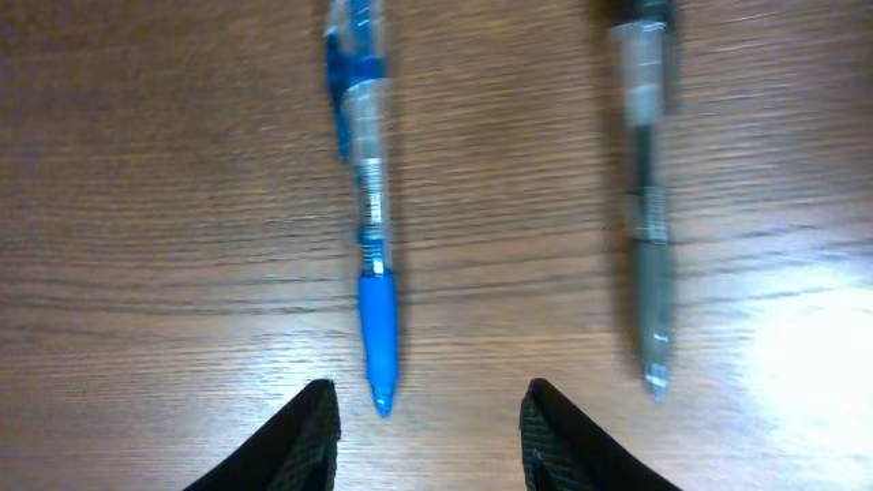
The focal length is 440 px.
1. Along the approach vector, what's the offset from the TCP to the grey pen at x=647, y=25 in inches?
The grey pen at x=647, y=25 lies ahead of the gripper tips, along the gripper axis, by 1.7 inches.
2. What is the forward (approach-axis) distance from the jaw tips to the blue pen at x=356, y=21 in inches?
The along-axis distance from the fingertips to the blue pen at x=356, y=21 works out to 2.3 inches.
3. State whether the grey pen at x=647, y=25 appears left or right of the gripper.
Aligning the TCP with the grey pen at x=647, y=25 requires a shift to the right.
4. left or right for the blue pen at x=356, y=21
The side of the gripper that the blue pen at x=356, y=21 is on is the left.
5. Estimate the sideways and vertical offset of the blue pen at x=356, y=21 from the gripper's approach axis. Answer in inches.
To line the gripper up with the blue pen at x=356, y=21 in its own frame, it should move 0.8 inches to the left and 2.9 inches up.
